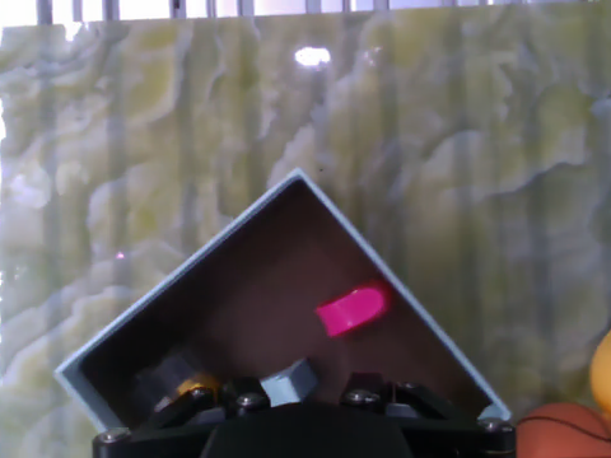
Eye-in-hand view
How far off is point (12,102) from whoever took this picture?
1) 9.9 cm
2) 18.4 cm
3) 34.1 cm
3
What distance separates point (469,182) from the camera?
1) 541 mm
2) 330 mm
2
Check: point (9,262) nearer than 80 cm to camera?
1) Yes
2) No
1
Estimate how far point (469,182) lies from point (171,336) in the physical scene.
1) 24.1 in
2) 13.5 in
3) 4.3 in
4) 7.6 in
4
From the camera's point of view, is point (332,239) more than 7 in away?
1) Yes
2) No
1
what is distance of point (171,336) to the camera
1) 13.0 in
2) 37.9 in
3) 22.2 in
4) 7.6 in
1
